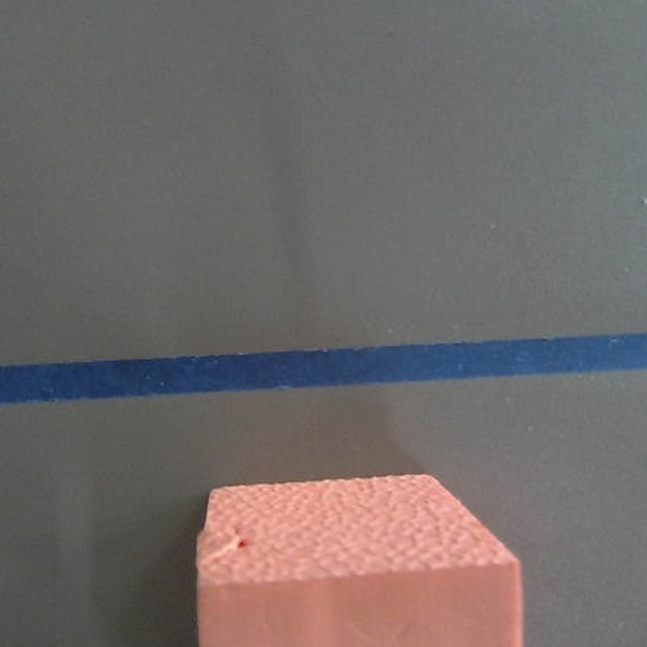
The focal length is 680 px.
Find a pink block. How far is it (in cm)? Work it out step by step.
Pixel: (378, 560)
Endpoints: (197, 560), (516, 560)
Apparent size = 516 − 197 = 319 px
Real size ≈ 6.0 cm
Distance = focal length × real size / apparent size = 680 × 6.0 / 319 = 12.8 cm
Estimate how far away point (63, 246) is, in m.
0.178
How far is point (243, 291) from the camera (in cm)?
18.0
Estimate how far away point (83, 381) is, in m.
0.178
